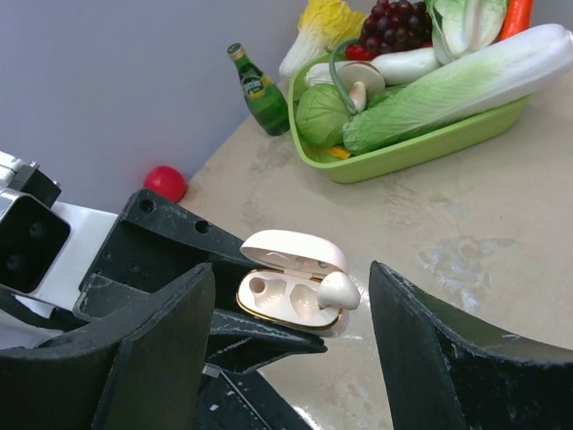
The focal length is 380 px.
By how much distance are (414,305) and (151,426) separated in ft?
0.222

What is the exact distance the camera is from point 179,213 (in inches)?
8.35

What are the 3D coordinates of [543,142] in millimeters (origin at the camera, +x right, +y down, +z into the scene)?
(358, -101, 524)

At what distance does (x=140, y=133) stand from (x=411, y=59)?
496 millimetres

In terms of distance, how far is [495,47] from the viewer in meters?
0.460

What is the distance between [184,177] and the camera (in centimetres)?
82.3

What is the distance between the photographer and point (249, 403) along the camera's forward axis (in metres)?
0.502

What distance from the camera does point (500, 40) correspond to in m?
0.512

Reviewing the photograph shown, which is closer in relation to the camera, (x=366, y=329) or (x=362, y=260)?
(x=366, y=329)

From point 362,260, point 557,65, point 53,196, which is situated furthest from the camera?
point 362,260

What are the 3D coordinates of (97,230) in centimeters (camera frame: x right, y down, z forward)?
(-10.5, 0.8, 21.3)

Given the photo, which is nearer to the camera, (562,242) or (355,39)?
(562,242)

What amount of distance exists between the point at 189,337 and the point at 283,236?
7.0 centimetres

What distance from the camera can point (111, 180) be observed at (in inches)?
28.67

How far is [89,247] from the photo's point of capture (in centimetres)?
20.9

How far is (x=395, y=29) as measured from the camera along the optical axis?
59.8 centimetres

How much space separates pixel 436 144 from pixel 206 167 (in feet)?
1.515

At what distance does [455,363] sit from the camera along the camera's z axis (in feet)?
0.221

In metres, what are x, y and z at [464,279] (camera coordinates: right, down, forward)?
(0.224, 0.081, 0.473)

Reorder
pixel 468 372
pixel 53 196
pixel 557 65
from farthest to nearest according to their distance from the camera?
pixel 557 65 > pixel 53 196 > pixel 468 372

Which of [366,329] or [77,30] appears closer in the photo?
[366,329]

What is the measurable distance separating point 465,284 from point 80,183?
652 millimetres

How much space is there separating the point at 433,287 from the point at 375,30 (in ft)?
1.353
